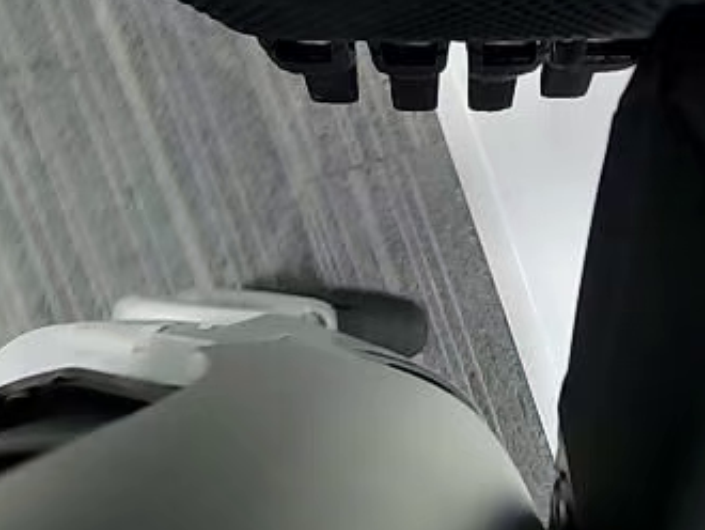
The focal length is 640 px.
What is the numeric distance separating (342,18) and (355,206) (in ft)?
1.864

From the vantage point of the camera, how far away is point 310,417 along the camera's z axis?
0.081 meters

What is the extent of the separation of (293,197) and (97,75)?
208 mm

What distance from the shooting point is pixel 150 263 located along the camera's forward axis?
0.628 meters

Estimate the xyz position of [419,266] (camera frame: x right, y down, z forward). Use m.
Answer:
(0.070, 0.001, 0.648)

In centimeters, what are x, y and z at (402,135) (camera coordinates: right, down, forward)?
(5.2, -13.3, 64.1)

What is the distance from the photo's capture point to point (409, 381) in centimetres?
10.2

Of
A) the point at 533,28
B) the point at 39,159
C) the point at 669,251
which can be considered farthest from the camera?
the point at 39,159

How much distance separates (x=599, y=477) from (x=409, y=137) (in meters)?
0.597

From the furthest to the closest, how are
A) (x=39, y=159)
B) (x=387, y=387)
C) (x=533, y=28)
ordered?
(x=39, y=159) > (x=387, y=387) > (x=533, y=28)

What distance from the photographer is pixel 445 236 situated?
25.57 inches

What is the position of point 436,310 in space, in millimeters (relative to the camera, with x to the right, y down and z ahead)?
(87, 47, 651)

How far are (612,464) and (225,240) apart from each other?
0.589 meters

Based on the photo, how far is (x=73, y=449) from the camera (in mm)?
71

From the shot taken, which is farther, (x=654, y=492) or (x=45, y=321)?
(x=45, y=321)

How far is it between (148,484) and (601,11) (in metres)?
0.065

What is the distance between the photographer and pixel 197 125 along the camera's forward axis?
62.4 centimetres

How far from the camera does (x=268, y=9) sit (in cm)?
7.3

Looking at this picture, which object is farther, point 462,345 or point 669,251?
point 462,345

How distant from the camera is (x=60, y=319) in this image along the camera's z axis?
0.624 metres

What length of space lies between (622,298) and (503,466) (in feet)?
0.138

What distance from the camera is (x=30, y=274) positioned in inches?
24.45
